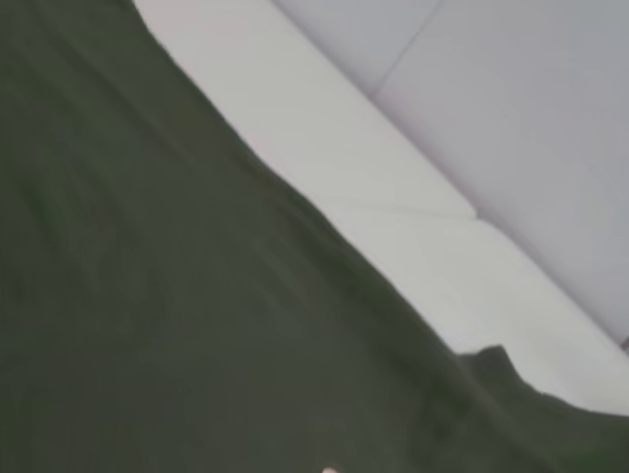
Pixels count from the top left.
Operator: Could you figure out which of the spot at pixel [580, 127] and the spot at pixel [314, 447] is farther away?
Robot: the spot at pixel [580, 127]
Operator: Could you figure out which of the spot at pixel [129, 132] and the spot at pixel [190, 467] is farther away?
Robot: the spot at pixel [129, 132]
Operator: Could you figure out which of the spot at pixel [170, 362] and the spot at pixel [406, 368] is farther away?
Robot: the spot at pixel [406, 368]
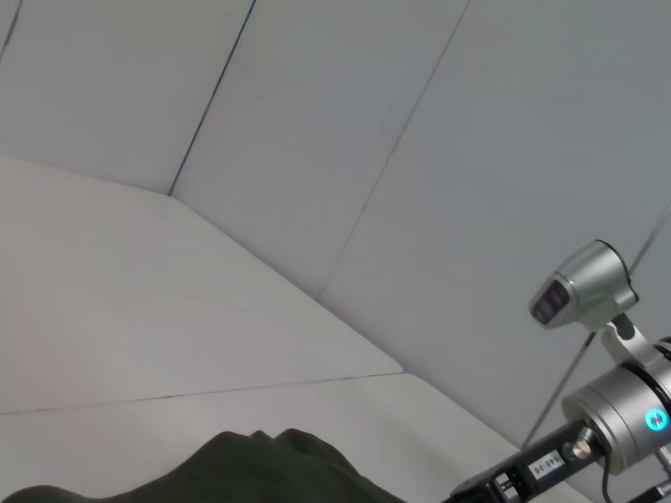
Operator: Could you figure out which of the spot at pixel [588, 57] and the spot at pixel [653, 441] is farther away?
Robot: the spot at pixel [588, 57]
